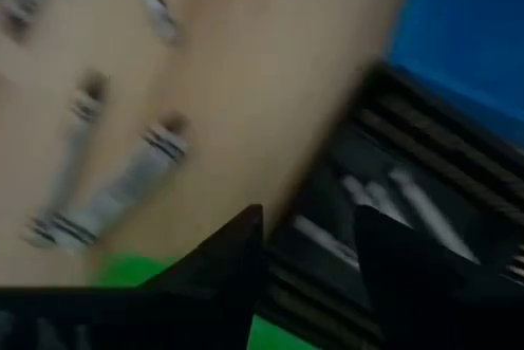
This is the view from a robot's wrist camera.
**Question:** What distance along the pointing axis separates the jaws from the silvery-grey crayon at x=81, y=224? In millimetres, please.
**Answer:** 57 mm ahead.

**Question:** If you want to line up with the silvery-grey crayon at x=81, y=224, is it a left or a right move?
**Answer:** Left!

